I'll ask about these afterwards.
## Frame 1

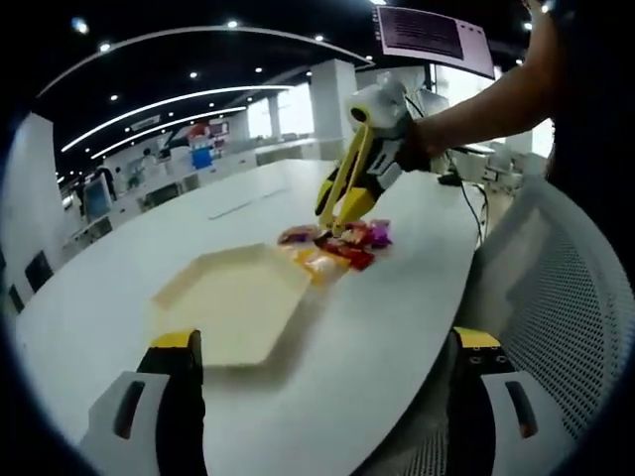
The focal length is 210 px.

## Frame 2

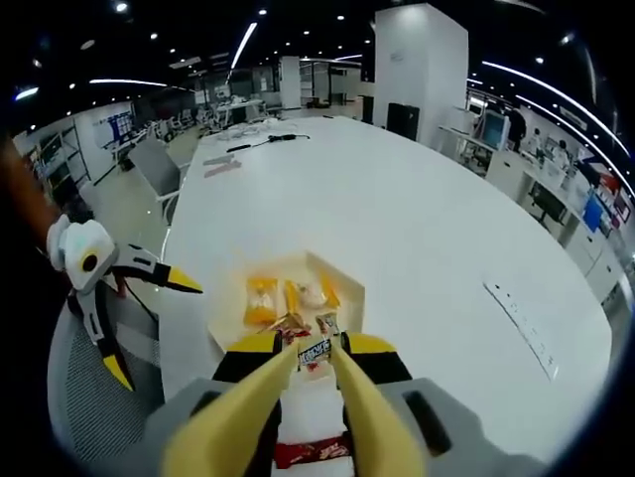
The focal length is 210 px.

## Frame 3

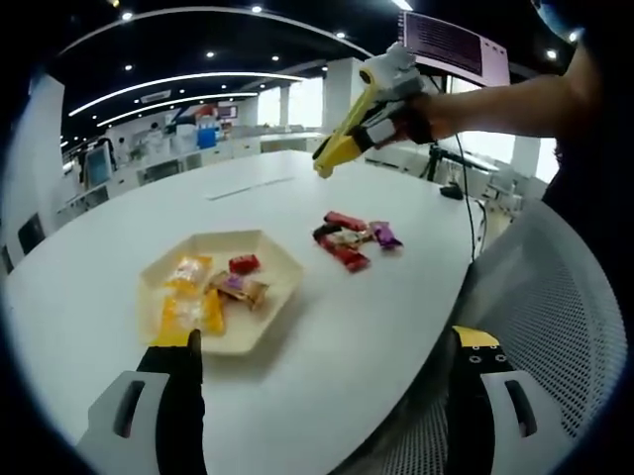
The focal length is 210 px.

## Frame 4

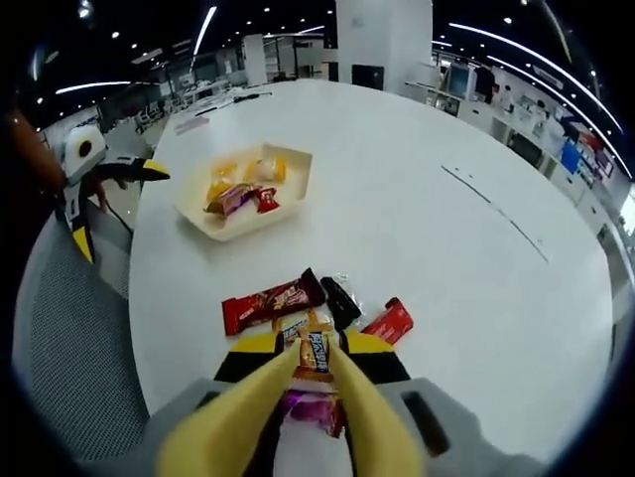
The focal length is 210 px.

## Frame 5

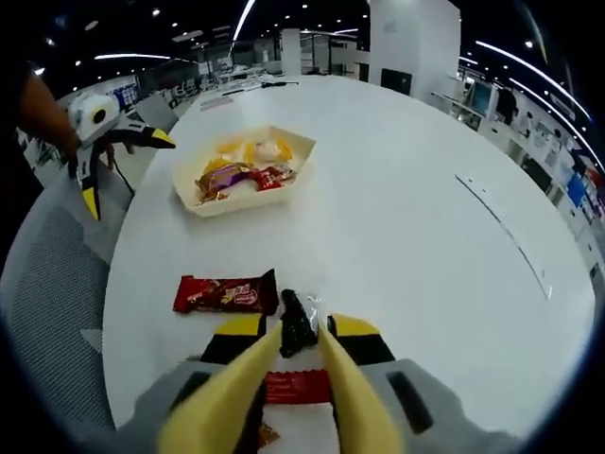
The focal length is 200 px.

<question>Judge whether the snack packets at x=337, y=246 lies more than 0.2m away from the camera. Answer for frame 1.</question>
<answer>yes</answer>
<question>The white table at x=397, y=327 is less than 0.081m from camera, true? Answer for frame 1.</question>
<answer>no</answer>
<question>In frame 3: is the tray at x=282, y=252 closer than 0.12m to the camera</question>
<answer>no</answer>
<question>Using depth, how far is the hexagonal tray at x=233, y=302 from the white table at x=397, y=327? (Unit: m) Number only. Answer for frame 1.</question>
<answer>0.197</answer>
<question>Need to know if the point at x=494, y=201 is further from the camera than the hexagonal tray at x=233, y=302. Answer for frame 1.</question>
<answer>yes</answer>
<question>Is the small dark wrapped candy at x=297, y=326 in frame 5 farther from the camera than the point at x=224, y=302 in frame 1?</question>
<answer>no</answer>
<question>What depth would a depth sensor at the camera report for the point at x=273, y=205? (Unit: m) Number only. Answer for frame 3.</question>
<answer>0.472</answer>
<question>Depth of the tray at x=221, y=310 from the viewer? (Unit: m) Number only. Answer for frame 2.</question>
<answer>0.293</answer>
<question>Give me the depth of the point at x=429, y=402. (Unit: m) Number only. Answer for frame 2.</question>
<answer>0.043</answer>
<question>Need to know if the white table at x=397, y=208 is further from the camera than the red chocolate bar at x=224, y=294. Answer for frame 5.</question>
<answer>yes</answer>
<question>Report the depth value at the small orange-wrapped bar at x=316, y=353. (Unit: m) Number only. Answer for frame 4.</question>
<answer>0.115</answer>
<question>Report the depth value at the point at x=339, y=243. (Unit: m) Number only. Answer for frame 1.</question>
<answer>0.328</answer>
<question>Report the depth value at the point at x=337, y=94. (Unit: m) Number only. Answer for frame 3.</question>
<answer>3.714</answer>
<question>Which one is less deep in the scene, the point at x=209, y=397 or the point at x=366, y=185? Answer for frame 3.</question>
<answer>point at x=209, y=397</answer>
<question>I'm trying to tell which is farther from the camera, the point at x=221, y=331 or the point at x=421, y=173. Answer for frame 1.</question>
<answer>point at x=421, y=173</answer>
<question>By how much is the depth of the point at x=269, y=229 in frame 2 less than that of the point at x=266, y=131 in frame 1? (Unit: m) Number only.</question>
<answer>4.967</answer>
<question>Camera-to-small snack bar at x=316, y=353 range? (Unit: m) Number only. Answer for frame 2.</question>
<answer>0.104</answer>
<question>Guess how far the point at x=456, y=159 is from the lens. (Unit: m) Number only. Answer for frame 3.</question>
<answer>0.743</answer>
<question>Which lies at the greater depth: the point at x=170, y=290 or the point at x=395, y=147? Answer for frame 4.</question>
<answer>point at x=395, y=147</answer>
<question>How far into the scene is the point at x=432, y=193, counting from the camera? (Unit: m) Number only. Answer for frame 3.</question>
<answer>0.632</answer>
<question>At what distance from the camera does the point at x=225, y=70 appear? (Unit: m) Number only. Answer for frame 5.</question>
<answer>4.286</answer>
